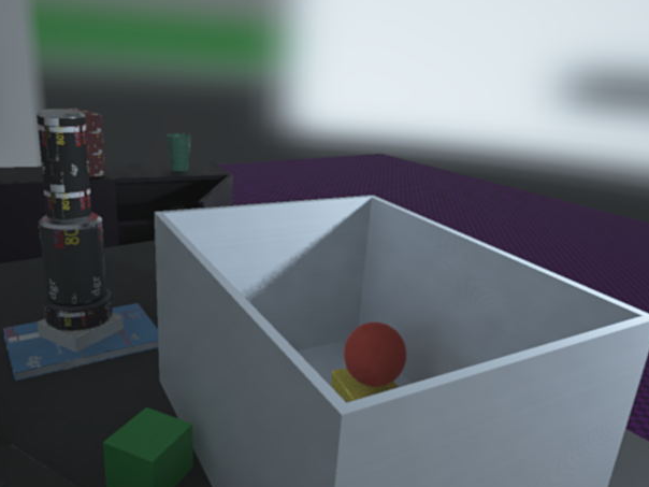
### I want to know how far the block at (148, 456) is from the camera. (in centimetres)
48.8

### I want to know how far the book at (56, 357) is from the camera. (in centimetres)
69.8

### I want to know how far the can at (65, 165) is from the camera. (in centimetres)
66.1

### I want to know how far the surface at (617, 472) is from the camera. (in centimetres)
59.0

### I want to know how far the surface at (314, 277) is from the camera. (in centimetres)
74.8

